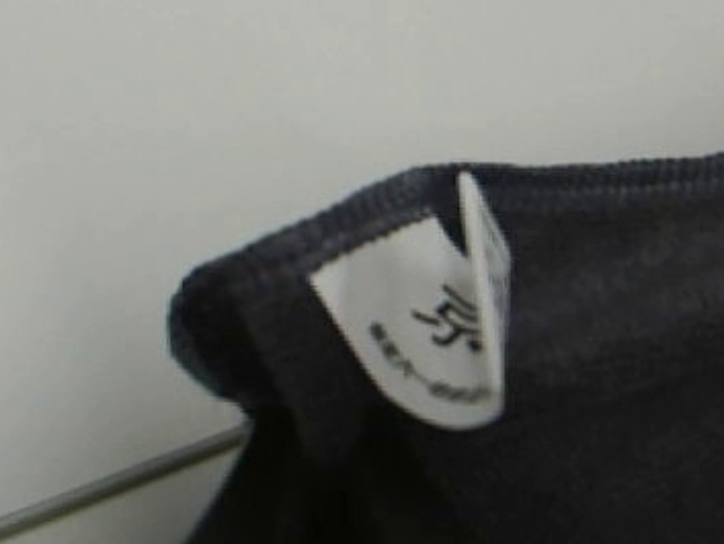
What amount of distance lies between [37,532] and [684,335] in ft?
0.420

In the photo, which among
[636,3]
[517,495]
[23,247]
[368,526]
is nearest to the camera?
[368,526]

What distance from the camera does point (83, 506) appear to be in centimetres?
19.3

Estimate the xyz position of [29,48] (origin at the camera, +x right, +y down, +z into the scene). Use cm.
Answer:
(-8.6, -5.8, 25.7)

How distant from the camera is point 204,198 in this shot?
0.233 meters

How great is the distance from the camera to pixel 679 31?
0.271 m

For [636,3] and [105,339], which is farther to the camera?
[636,3]

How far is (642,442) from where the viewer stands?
0.197m

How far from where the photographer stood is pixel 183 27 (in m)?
0.264

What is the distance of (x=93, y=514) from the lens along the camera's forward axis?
0.191 m

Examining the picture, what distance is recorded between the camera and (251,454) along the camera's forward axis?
0.103 metres

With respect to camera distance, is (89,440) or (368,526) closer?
(368,526)

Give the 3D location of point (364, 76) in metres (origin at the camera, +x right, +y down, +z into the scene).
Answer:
(0.001, -0.050, 0.257)

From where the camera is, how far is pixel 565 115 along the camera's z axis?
0.252 metres

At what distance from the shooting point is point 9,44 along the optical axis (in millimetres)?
257

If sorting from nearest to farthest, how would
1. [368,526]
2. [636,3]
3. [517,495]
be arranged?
[368,526], [517,495], [636,3]

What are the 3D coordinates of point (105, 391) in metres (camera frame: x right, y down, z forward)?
(-0.052, 0.024, 0.205)

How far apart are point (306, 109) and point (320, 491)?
0.154 m

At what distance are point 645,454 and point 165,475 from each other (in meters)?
0.091

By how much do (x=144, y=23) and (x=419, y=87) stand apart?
7.5 cm

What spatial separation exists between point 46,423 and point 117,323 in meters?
0.026

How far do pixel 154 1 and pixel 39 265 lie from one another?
0.288 feet

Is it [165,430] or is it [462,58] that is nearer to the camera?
[165,430]
